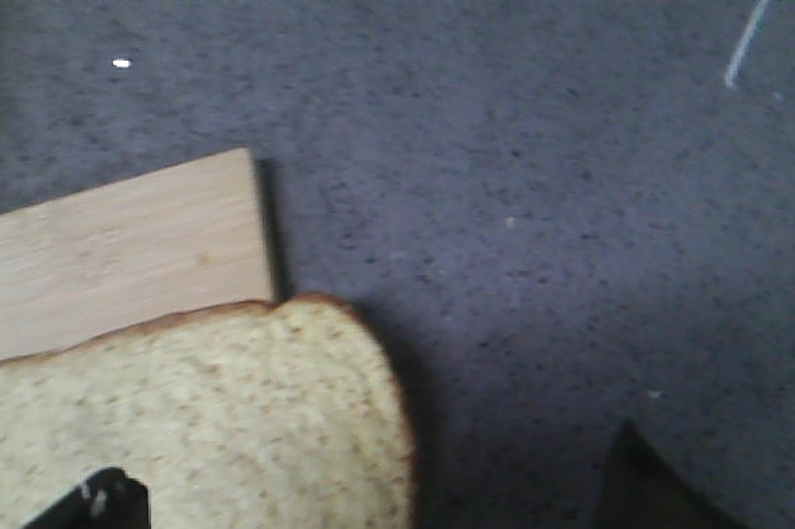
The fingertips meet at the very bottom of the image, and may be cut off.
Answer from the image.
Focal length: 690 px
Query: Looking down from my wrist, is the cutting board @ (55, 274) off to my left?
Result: yes
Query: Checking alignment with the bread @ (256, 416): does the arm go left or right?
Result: left
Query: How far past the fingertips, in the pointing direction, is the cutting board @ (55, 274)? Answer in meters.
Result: 0.149 meters
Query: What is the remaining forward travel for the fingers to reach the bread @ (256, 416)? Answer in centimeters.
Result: 9.0 centimeters
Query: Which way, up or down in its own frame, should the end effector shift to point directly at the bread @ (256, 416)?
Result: down
